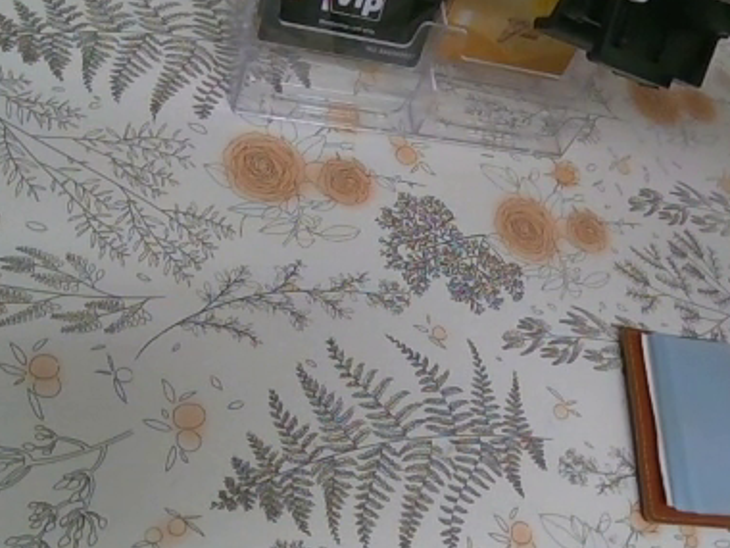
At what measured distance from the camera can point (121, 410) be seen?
29.3cm

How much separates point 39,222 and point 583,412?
0.27 meters

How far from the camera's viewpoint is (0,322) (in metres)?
0.29

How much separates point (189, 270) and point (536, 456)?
183 mm

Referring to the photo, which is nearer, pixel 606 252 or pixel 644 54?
pixel 644 54

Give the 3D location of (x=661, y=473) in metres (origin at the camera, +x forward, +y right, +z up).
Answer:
(0.362, 0.148, -0.100)

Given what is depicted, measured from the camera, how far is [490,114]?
0.44 m

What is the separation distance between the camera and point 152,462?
0.947 feet

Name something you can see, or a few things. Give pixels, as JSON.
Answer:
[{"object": "clear plastic box", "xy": [354, 87]}]

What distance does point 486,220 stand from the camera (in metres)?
0.41

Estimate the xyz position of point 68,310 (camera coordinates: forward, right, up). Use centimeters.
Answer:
(30.4, -11.9, -1.5)

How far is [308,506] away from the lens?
0.30 m

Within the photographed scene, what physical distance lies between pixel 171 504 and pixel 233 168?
6.25 inches

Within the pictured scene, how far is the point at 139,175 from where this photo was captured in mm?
342

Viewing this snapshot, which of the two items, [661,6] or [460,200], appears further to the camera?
[460,200]

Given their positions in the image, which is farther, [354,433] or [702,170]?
[702,170]

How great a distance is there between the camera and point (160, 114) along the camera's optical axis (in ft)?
1.18

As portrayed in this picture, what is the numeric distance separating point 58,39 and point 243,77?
86 millimetres
